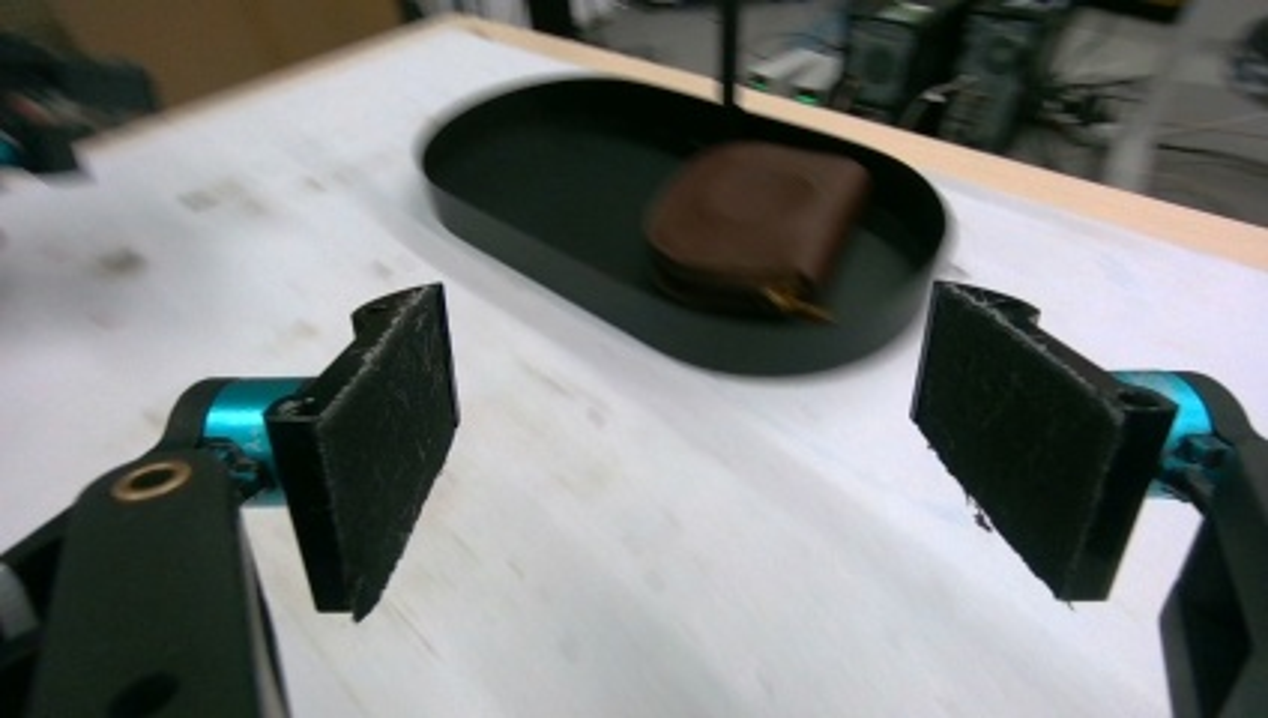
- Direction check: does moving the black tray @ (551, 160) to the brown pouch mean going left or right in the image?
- Right
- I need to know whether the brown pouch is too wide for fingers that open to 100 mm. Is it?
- No
